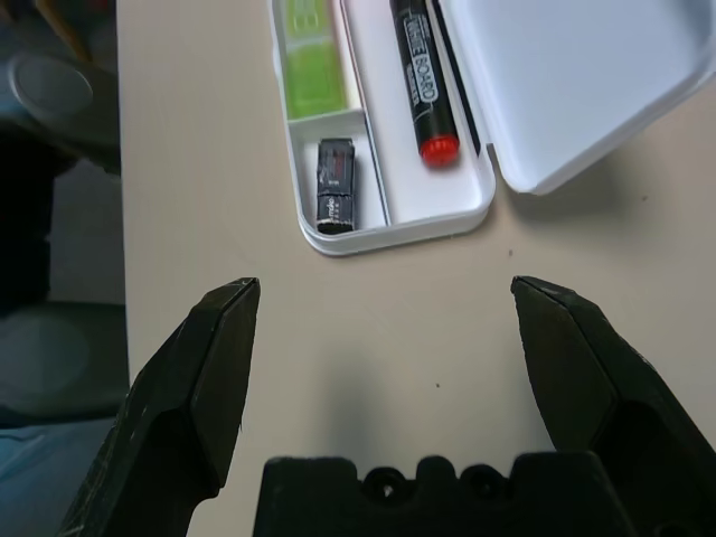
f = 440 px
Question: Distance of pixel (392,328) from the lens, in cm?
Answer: 19

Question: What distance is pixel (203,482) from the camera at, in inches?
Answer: 3

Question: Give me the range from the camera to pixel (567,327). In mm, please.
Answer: 94

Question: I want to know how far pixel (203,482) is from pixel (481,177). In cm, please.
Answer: 16

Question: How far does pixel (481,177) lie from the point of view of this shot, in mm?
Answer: 197

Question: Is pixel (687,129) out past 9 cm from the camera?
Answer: yep

